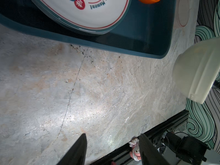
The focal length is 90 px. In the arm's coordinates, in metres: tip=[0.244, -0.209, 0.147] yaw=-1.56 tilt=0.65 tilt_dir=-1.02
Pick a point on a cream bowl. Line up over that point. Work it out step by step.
Cream bowl: pixel (201, 68)
Going straight down, the gripper lands at: (78, 100)
Offset right in the image ~ 0.145 m
Offset up in the image ~ 0.065 m
Image right, in the arm's axes = (cos(yaw), sin(yaw)) = (cos(-1.56), sin(-1.56)) = (0.011, -1.000)
Image up, in the arm's axes = (-sin(yaw), cos(yaw)) = (1.000, 0.011)
Move = offset right * image right + offset up * image up = 0.145 * (0.011, -1.000) + 0.065 * (1.000, 0.011) = (0.067, -0.144) m
New position = tip + move = (0.244, -0.209) + (0.067, -0.144) = (0.311, -0.353) m
Length of the move = sqrt(0.067**2 + (-0.144)**2) = 0.159 m
Lined up already (within 0.02 m)? 0.159 >= 0.02, so no
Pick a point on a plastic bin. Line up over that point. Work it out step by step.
Plastic bin: pixel (147, 36)
Going straight down, the gripper lands at: (78, 100)
Offset right in the image ~ 0.220 m
Offset up in the image ~ 0.165 m
Image right, in the arm's axes = (cos(yaw), sin(yaw)) = (cos(-1.56), sin(-1.56)) = (0.011, -1.000)
Image up, in the arm's axes = (-sin(yaw), cos(yaw)) = (1.000, 0.011)
Move = offset right * image right + offset up * image up = 0.220 * (0.011, -1.000) + 0.165 * (1.000, 0.011) = (0.167, -0.218) m
New position = tip + move = (0.244, -0.209) + (0.167, -0.218) = (0.411, -0.427) m
Length of the move = sqrt(0.167**2 + (-0.218)**2) = 0.275 m
Lined up already (within 0.02 m)? 0.275 >= 0.02, so no
